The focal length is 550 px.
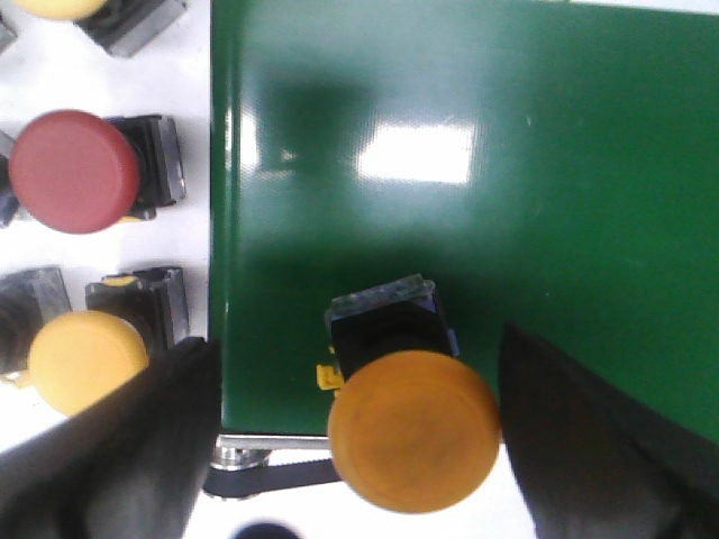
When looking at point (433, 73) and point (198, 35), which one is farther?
point (198, 35)

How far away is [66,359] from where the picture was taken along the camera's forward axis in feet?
0.594

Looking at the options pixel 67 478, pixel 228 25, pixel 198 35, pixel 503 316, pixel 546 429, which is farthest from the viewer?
pixel 198 35

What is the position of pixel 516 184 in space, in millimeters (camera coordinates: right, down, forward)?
(52, -20, 183)

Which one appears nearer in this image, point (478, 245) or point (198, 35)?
point (478, 245)

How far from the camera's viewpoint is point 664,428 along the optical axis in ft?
0.255

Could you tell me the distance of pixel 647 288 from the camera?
192mm

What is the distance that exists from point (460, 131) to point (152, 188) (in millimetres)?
116

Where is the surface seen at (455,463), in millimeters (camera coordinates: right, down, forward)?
(19, 44, 110)

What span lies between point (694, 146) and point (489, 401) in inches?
4.99

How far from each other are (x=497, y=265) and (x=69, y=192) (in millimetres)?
140

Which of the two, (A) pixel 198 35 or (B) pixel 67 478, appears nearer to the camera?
(B) pixel 67 478

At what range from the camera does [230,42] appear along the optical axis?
16.9 cm

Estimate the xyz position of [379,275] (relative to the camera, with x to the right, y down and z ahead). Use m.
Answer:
(0.006, 0.011, 0.187)

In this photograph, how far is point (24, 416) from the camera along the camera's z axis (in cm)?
26.4

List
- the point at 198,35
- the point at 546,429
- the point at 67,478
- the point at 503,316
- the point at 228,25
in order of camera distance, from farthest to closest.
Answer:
the point at 198,35, the point at 503,316, the point at 228,25, the point at 546,429, the point at 67,478

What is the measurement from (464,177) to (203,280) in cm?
13.5

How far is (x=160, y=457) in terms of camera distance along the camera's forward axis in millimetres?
86

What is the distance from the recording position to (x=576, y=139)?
0.592 feet

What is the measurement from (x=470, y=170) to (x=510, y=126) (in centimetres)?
1.9

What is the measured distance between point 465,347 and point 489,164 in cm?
6.4

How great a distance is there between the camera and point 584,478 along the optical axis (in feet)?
0.275

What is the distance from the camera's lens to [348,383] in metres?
0.114
